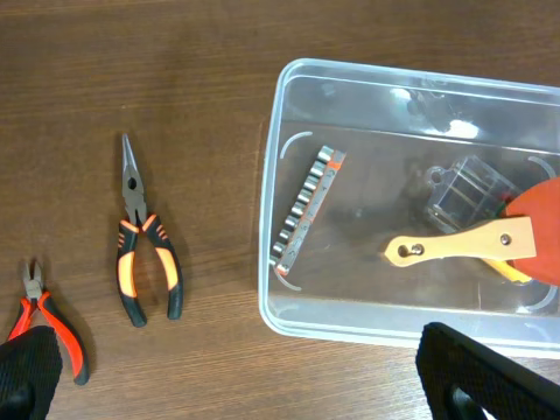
<question>If each half of the frame held a separate inventory, which half's inventory, left or right, would contain the wooden handle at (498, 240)?</question>
<answer>Right.</answer>
<question>If the image centre were the origin and the x-axis pointed left, would the wooden handle's x value be negative or positive?</question>
<answer>Negative.</answer>
